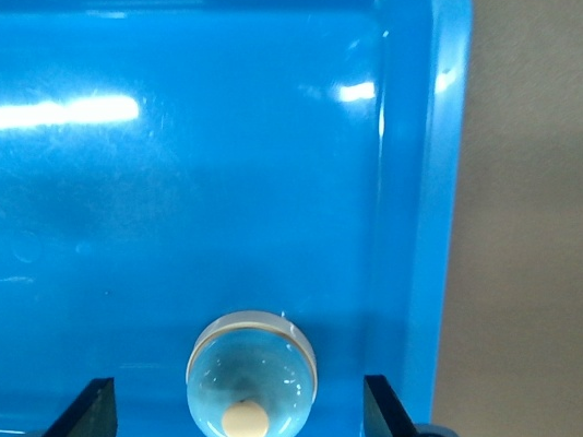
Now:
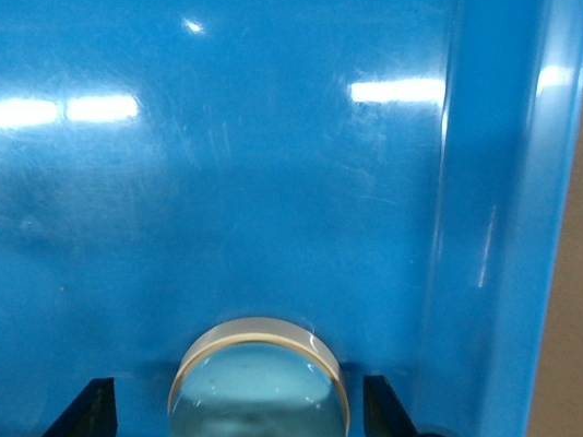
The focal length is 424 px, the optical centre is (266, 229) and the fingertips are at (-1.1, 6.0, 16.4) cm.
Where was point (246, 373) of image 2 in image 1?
[242, 351]
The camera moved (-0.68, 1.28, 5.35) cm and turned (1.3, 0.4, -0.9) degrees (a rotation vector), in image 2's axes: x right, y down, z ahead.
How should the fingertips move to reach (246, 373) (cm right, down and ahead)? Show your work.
Match in image 1: (242, 351)
Lens distortion: small
Without the rotation = (242, 351) rotated by (-1.3, -0.4, 0.9) degrees = (237, 361)
Disparity in y = 361 - 373 = -12 px
Pixels from centre = 361 - 229 = 132 px
Depth = (focal length * move down - pixels from centre * move ahead) / disparity = (424 * 1.28 - 132 * 5.35) / (-12) = (542.72 - 706.2) / (-12) = -163.48 / (-12) = 13.6 cm
Right of the camera = (x - centre x) * depth / focal length = (246 - 266) * 13.6 / 424 = -0.6 cm
Down from the camera = (y - centre y) * depth / focal length = (373 - 229) * 13.6 / 424 = 4.6 cm
Offset = (right, down, depth) - fingertips = (-0.6, 4.6, 13.6) - (-1.1, 6.0, 16.4) = (0.5, -1.4, -2.8) cm
Between the fingers? maybe
